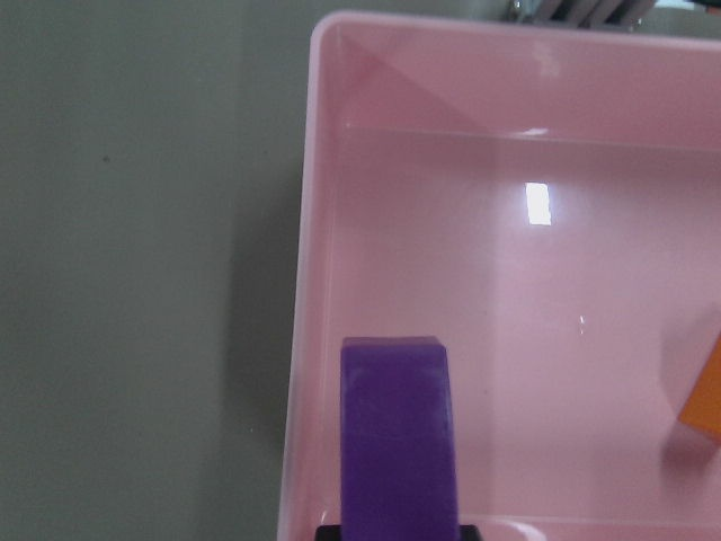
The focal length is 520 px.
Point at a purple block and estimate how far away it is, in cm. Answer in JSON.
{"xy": [397, 422], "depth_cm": 14.7}
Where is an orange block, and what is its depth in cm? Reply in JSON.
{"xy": [702, 410], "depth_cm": 30.0}
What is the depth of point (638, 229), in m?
0.32
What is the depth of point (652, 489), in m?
0.30
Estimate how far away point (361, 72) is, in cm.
27.6
